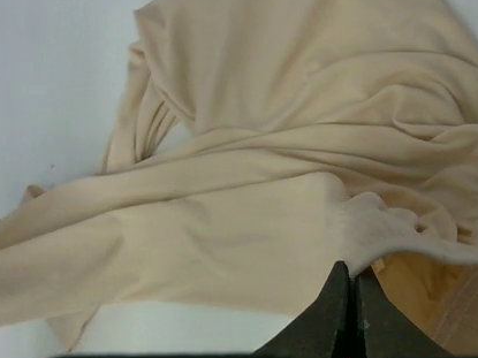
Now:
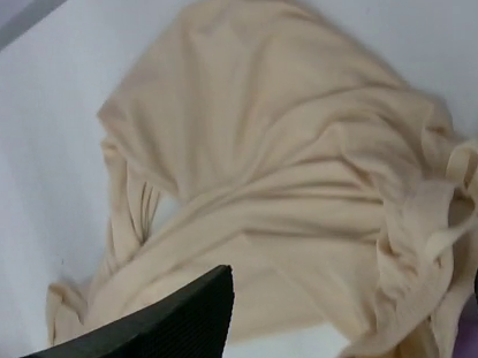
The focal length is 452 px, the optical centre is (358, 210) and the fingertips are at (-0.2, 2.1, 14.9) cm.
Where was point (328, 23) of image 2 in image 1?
out of view
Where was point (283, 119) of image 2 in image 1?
[336, 67]
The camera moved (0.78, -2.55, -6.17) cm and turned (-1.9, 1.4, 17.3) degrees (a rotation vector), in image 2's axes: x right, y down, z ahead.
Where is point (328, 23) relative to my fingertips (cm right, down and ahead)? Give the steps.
Same point in image 1: out of view, so can't triangulate
Depth by eye ≈ 35.6 cm
Right of the camera = (x − centre x) × depth ÷ focal length = (328 − 358) × 35.6 ÷ 452 = -2.4 cm
Down from the camera = (y − centre y) × depth ÷ focal length = (23 − 210) × 35.6 ÷ 452 = -14.7 cm
Offset = (right, down, depth) − fingertips = (-2.4, -14.7, 35.6) − (-0.2, 2.1, 14.9) = (-2.2, -16.8, 20.7) cm
Between the fingers? no
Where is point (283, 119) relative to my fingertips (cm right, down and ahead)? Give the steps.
Same point in image 1: (336, 67)
Lens distortion: small
Without the rotation = (336, 67) rotated by (1.9, -1.4, -17.3) degrees = (280, 65)
Shift in y = 65 − 119 = -54 px
Pixels from centre = 65 − 210 = -145 px
Depth = (focal length × move down − pixels from centre × move ahead) ÷ shift = (452 × (-2.55) − (-145) × (-6.17)) ÷ (-54) = (-1152.6 − 894.65) ÷ (-54) = -2047.25 ÷ (-54) = 37.9 cm
Right of the camera = (x − centre x) × depth ÷ focal length = (283 − 358) × 37.9 ÷ 452 = -6.3 cm
Down from the camera = (y − centre y) × depth ÷ focal length = (119 − 210) × 37.9 ÷ 452 = -7.6 cm
Offset = (right, down, depth) − fingertips = (-6.3, -7.6, 37.9) − (-0.2, 2.1, 14.9) = (-6.1, -9.7, 23.0) cm
Between the fingers? no
